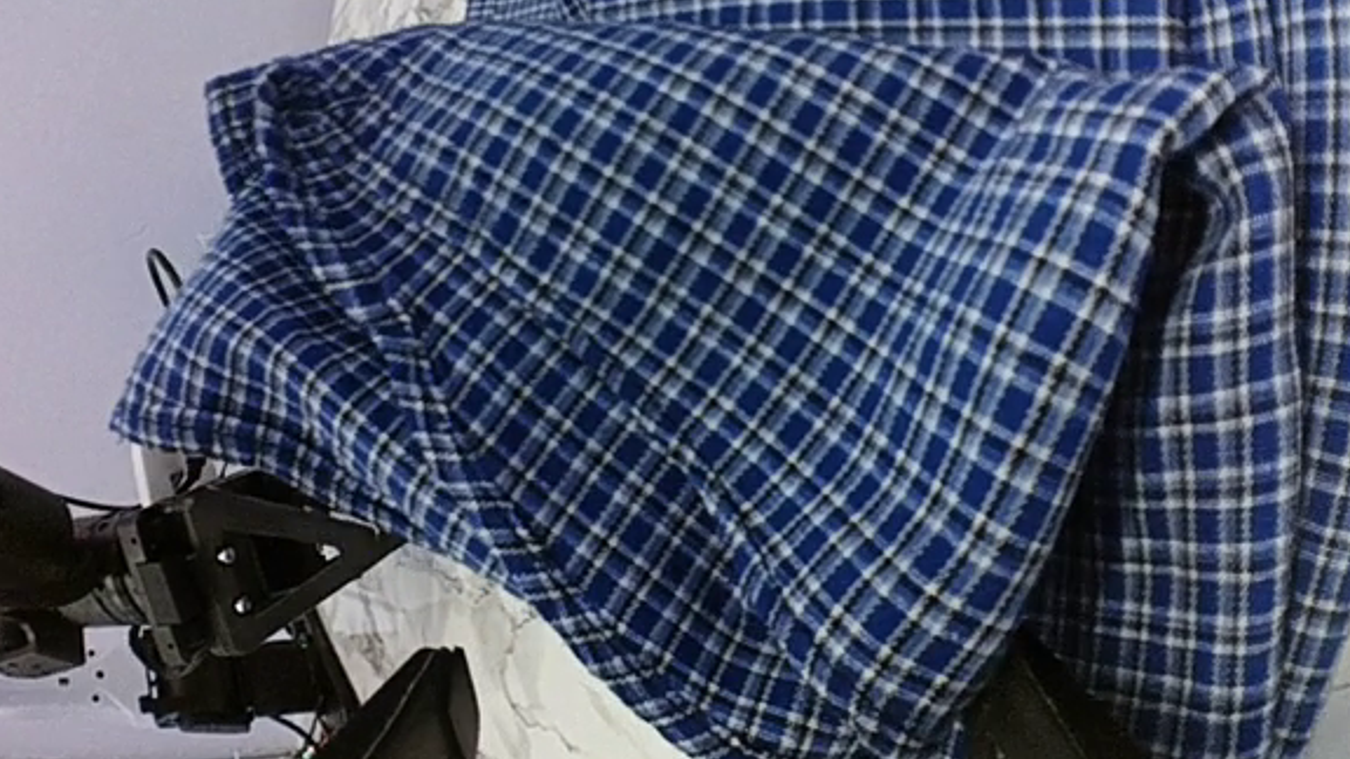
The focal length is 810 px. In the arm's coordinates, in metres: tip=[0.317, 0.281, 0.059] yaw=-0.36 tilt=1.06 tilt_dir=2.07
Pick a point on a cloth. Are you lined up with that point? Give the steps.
Cloth: at (880, 258)
Going straight down, the gripper lands at: (776, 670)
Offset right in the image ≈ 0.011 m
Offset up in the image ≈ 0.055 m
Image right, in the arm's axes = (cos(yaw), sin(yaw)) = (cos(-0.36), sin(-0.36)) = (0.936, -0.352)
Image up, in the arm's axes = (-sin(yaw), cos(yaw)) = (0.352, 0.936)
Move = offset right × image right + offset up × image up = 0.011 × (0.936, -0.352) + 0.055 × (0.352, 0.936) = (0.030, 0.048) m
Target = tip + move = (0.317, 0.281) + (0.030, 0.048) = (0.347, 0.329) m
Length of the move = √(0.030² + 0.048²) = 0.057 m
Lined up (within 0.02 m)? 0.057 ≥ 0.02, so no
